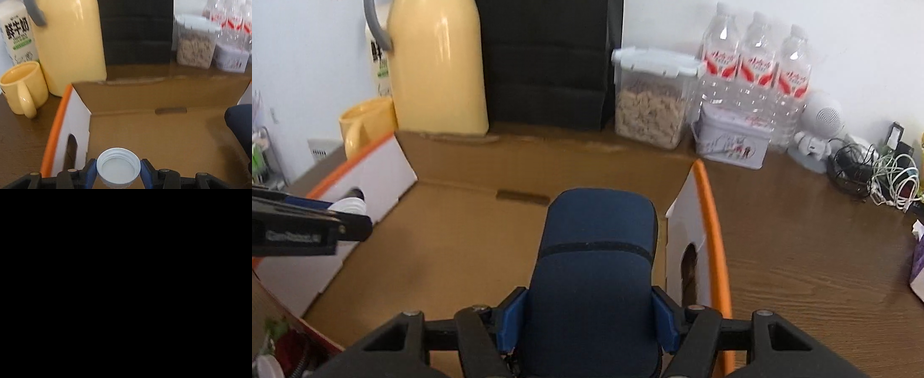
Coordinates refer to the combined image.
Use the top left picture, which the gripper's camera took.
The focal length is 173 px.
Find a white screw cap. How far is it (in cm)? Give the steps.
Pixel: (118, 166)
Opposite edges: (102, 181), (133, 152)
Span in pixels = √((133 − 102)² + (181 − 152)²) = 42 px
Real span ≈ 3.3 cm
Depth = focal length × real span ÷ span in pixels = 173 × 3.3 ÷ 42 = 13.6 cm
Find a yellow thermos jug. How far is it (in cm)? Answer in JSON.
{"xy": [66, 28], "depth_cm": 25.5}
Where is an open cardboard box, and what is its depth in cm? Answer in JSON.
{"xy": [166, 127], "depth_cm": 27.0}
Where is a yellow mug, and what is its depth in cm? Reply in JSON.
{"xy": [24, 86], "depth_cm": 26.7}
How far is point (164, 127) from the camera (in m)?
0.271
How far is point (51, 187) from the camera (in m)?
0.093
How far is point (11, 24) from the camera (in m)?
0.303
